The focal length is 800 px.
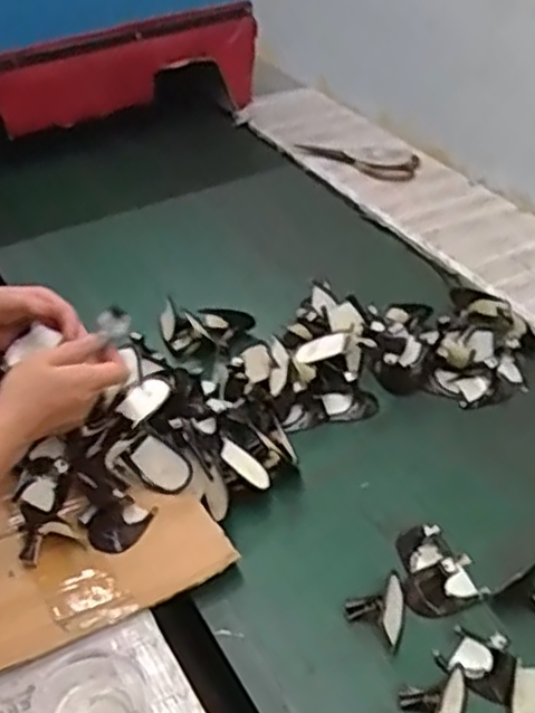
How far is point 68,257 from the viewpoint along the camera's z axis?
4.055 feet

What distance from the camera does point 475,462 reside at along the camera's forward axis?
2.791ft

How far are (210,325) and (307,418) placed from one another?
0.184m

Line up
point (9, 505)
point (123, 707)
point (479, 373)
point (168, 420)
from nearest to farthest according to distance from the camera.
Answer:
point (123, 707) → point (9, 505) → point (168, 420) → point (479, 373)

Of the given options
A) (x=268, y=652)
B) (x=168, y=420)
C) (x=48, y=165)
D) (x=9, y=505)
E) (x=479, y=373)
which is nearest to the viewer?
(x=268, y=652)

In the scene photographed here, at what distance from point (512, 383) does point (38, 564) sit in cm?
57.0

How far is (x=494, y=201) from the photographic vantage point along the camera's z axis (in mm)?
1271

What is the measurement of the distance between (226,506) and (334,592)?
140 millimetres

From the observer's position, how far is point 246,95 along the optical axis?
4.983 ft

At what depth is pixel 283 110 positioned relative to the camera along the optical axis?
1502mm

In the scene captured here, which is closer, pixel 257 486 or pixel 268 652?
pixel 268 652

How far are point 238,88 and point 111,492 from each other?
0.964 metres

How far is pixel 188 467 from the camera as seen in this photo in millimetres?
812

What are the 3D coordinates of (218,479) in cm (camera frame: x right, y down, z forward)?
(-5.1, 12.7, 80.8)

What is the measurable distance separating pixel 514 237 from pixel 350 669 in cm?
72.1

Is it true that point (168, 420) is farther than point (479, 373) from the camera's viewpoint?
No

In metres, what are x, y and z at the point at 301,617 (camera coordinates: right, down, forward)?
(0.030, 0.236, 0.710)

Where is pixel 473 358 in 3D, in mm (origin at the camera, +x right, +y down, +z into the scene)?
(236, 4, 940)

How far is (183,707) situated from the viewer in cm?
62.7

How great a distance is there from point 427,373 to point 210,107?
77.5 centimetres

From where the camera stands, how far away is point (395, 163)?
4.367 feet

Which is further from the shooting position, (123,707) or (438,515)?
(438,515)

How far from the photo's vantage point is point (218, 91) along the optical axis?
1470 millimetres
